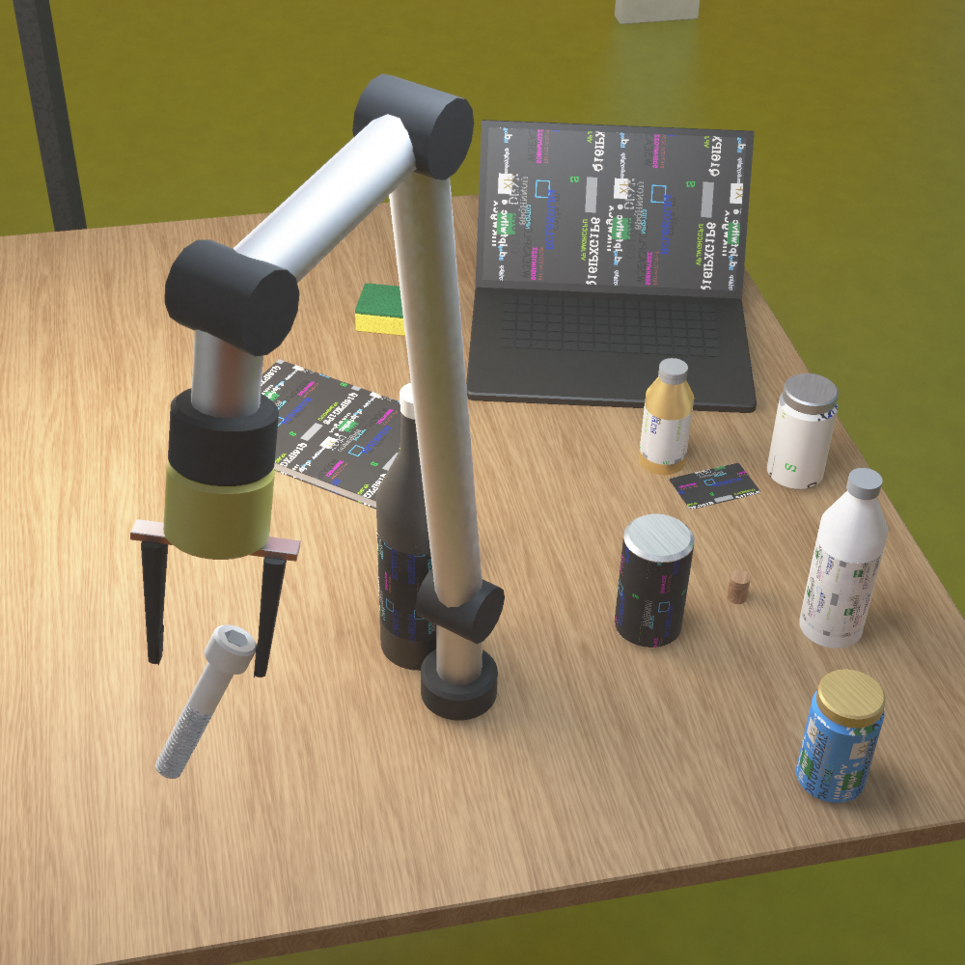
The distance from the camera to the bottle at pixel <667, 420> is one hundred sixty-five centimetres.
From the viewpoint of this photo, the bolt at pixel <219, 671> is one hundred three centimetres away.
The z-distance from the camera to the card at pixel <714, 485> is one hundred sixty-eight centimetres.
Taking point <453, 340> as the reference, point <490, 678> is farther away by twenty-nine centimetres.
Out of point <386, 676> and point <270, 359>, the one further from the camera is point <270, 359>.
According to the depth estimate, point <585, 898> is one hundred thirty centimetres from the camera.
